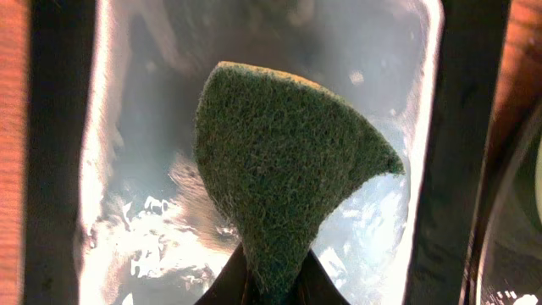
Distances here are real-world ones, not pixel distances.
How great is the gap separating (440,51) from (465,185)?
76 millimetres

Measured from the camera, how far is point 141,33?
129 mm

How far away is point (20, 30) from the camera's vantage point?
0.409 feet

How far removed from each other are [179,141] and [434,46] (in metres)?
0.149

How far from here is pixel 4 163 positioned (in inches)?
5.06

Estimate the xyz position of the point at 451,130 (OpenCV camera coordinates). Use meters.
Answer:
(0.098, -0.012, 0.150)

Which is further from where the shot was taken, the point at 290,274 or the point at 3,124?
the point at 3,124

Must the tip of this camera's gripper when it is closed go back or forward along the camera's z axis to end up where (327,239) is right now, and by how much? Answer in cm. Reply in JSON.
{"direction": "forward", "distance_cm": 6.0}

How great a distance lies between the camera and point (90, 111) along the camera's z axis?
0.419ft

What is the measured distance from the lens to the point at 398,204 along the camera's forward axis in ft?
0.528

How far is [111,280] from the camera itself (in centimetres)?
13.7

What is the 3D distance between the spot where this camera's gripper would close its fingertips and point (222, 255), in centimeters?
6.1

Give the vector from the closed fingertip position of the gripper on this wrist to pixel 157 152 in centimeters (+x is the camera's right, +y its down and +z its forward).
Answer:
(-5.6, -3.4, 4.0)

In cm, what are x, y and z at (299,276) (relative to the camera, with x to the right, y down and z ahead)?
(0.6, 3.0, 6.7)

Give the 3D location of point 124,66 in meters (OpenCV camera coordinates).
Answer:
(-0.071, -0.041, 0.129)

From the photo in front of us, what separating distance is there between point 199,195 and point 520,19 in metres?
0.222

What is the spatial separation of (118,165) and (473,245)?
0.200m

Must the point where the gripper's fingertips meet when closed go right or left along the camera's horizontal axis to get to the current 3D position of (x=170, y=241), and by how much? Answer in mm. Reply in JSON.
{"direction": "left", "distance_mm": 52}

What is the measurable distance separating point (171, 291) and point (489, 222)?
181mm

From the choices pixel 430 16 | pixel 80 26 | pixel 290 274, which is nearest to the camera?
pixel 290 274

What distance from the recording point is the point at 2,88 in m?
0.125

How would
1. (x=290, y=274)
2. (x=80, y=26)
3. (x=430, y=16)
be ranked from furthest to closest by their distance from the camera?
1. (x=430, y=16)
2. (x=80, y=26)
3. (x=290, y=274)

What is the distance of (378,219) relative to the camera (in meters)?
0.160

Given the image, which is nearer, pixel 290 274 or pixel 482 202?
pixel 290 274

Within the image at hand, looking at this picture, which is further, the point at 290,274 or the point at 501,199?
the point at 501,199

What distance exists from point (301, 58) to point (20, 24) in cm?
13.1

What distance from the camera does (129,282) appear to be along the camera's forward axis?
0.139 metres
